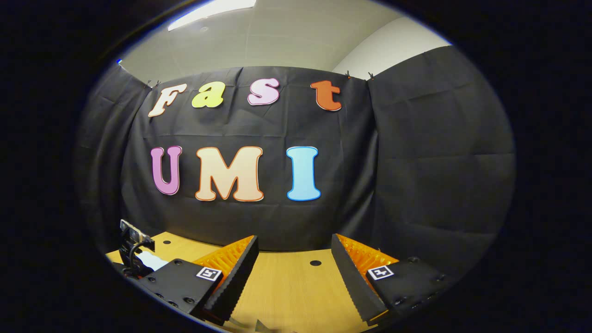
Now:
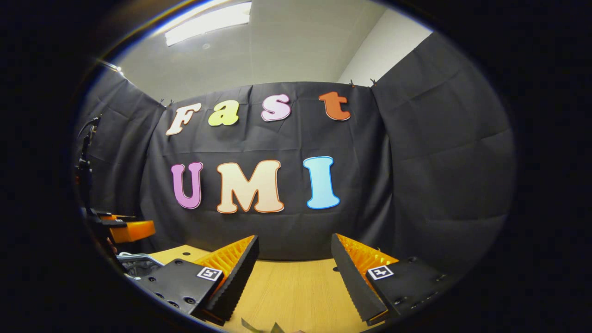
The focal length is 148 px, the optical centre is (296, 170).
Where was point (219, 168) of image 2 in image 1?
[199, 153]
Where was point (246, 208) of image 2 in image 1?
[224, 196]
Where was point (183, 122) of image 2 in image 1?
[166, 103]
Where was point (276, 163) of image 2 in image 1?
[258, 150]
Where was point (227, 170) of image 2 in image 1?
[207, 155]
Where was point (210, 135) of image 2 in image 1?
[192, 117]
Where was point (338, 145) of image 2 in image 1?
[324, 137]
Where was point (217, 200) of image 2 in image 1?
[196, 186]
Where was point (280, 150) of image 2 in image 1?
[264, 136]
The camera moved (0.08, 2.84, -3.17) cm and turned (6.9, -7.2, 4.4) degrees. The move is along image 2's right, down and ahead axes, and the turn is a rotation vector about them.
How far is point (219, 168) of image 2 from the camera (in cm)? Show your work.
Match in image 1: (199, 153)
Lens distortion: too large to triangulate
Estimated depth: about 73.5 cm
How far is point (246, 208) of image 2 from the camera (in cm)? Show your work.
Match in image 1: (224, 196)
Lens distortion: too large to triangulate
Estimated depth: about 69.9 cm
